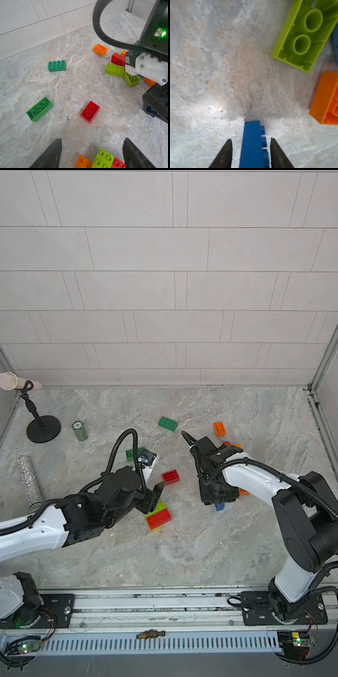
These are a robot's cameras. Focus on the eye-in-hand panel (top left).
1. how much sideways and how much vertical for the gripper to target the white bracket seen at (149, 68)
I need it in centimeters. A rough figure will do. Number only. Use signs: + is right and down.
10, -4
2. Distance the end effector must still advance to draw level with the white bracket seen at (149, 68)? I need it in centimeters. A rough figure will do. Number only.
10
